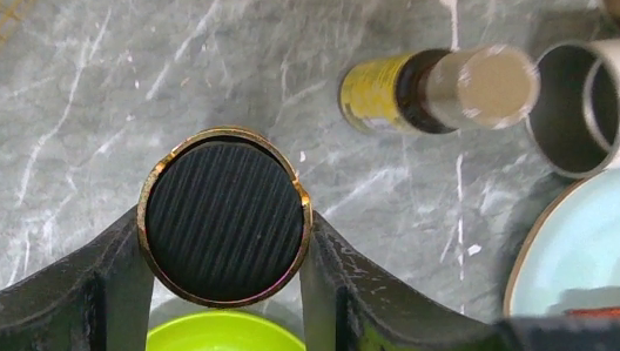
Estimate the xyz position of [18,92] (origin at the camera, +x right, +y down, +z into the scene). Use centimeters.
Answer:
(-17.6, -5.0, 28.6)

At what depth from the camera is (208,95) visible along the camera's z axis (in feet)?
1.002

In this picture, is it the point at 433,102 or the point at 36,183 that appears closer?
the point at 433,102

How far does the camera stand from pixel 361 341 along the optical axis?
0.234ft

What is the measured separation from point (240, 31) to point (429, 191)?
0.515 ft

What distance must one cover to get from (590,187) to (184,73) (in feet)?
0.847

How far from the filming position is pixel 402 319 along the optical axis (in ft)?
0.243

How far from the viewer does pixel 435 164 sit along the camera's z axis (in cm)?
33.5

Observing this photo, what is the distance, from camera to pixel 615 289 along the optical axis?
1.160 feet

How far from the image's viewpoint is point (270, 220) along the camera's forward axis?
12.5cm

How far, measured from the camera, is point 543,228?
326 millimetres

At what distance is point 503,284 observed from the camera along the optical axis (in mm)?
352

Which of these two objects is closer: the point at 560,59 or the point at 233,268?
the point at 233,268

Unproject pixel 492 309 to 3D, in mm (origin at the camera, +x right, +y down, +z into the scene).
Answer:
(119, 88, 353)

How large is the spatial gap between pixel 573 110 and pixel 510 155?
0.048m

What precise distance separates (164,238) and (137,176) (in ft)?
0.648

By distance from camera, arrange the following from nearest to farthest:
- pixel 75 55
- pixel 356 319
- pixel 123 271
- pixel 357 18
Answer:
pixel 356 319 < pixel 123 271 < pixel 75 55 < pixel 357 18

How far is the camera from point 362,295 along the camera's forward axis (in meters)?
0.086

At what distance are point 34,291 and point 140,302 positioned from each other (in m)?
0.039

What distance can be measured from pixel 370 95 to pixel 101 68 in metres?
0.163

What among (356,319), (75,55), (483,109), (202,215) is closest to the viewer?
(356,319)

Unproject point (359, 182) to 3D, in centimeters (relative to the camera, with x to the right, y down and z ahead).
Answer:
(3.0, 0.4, 32.8)

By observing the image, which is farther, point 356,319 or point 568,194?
point 568,194
